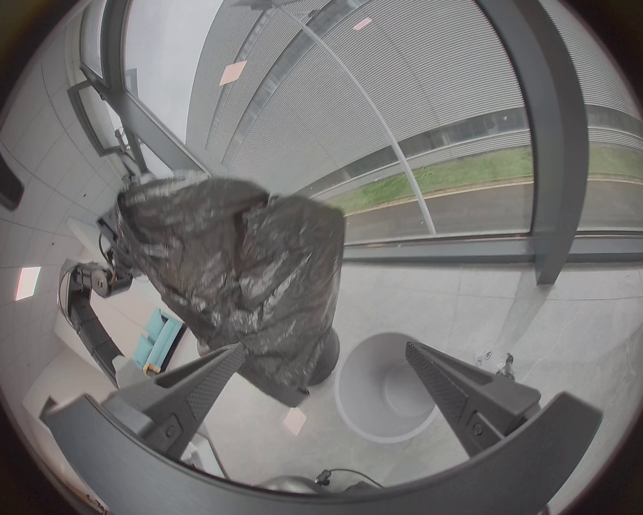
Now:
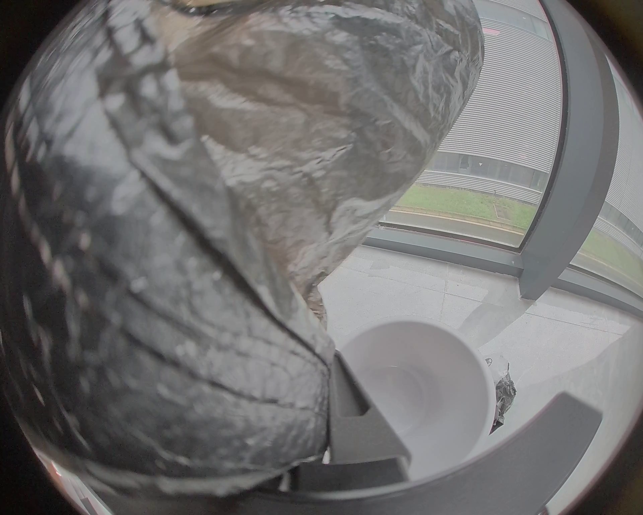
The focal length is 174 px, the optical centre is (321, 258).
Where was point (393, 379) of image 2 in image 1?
[412, 372]
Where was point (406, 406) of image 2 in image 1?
[422, 394]
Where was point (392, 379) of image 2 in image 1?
[411, 372]
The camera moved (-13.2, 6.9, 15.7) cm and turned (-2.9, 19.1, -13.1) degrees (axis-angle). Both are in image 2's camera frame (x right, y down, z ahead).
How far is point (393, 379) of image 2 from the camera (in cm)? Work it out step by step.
Same point in image 1: (412, 372)
Lens distortion: too large to triangulate
Depth ≈ 34.0 cm
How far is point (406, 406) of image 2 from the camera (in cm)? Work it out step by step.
Same point in image 1: (422, 394)
Lens distortion: too large to triangulate
Depth ≈ 29.0 cm
